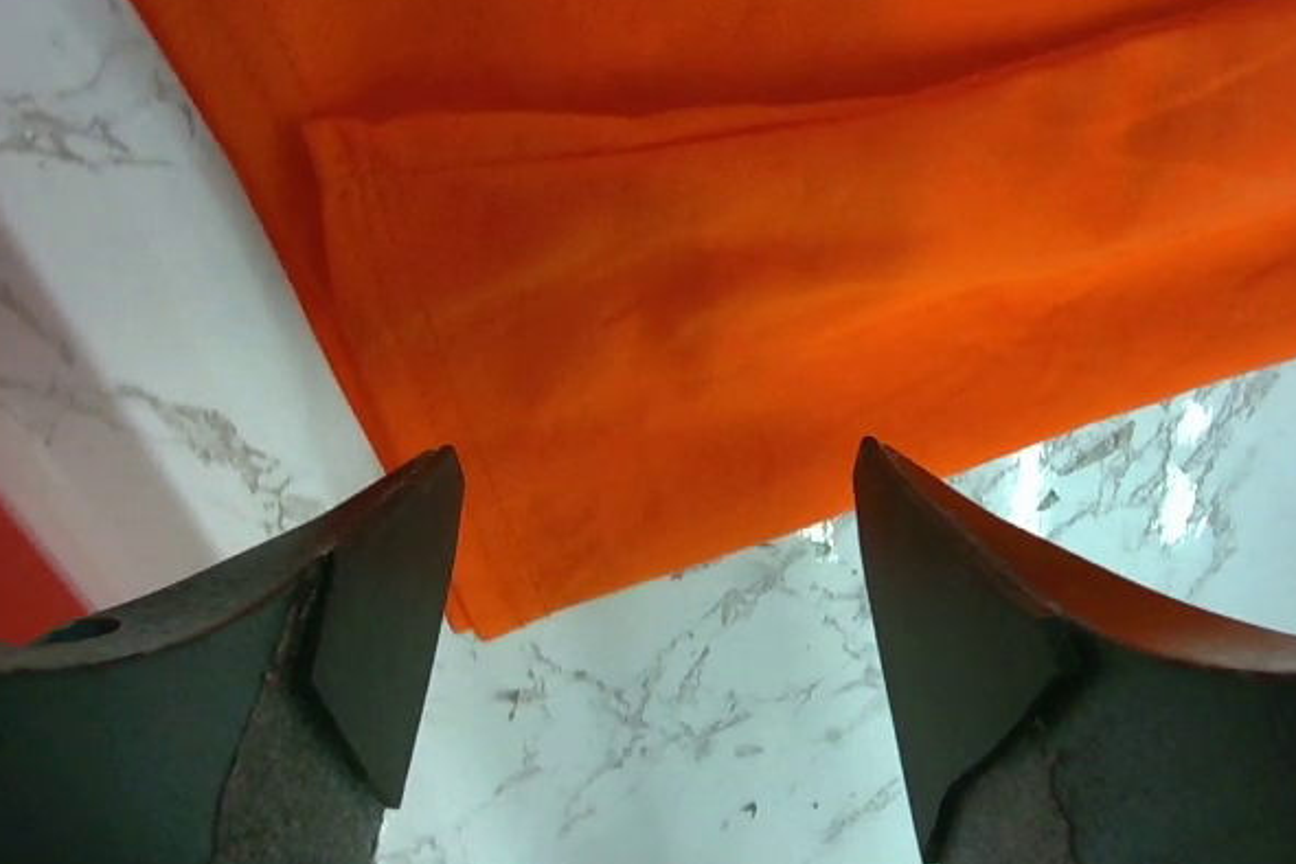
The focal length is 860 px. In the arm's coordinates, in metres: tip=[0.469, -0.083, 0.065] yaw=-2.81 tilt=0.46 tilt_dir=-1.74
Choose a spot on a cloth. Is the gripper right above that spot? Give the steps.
Cloth: at (680, 161)
Going straight down, the gripper lands at: (614, 370)
Error right in the image ≈ 0.012 m
Error up in the image ≈ 0.044 m
Image right, in the arm's axes = (cos(yaw), sin(yaw)) = (cos(-2.81), sin(-2.81)) = (-0.946, -0.326)
Image up, in the arm's axes = (-sin(yaw), cos(yaw)) = (0.326, -0.946)
Move = error right × image right + error up × image up = 0.012 × (-0.946, -0.326) + 0.044 × (0.326, -0.946) = (0.003, -0.046) m
Goal = tip + move = (0.469, -0.083) + (0.003, -0.046) = (0.472, -0.129) m
Length of the move = √(0.003² + (-0.046)²) = 0.046 m
Lined up (within 0.02 m)? 0.046 ≥ 0.02, so no
